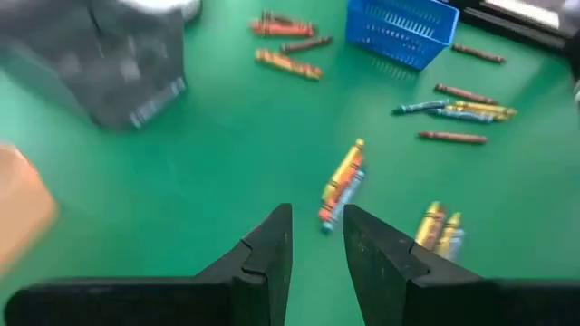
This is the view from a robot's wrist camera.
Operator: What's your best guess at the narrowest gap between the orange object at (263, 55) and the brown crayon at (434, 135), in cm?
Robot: 14.6
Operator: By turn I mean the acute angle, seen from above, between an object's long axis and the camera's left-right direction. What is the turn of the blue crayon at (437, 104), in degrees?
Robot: 15
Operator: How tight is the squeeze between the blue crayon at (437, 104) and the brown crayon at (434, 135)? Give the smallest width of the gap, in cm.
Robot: 3.5
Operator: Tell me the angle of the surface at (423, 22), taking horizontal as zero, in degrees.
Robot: 74
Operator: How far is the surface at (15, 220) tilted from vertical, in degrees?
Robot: 5
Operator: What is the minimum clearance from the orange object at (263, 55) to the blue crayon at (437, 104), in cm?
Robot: 10.4
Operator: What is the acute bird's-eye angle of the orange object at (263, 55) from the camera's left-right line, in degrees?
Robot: 23
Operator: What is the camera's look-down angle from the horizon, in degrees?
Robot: 56
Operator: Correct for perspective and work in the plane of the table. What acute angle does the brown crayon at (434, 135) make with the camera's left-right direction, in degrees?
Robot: 1
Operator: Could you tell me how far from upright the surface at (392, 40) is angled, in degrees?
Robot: 8
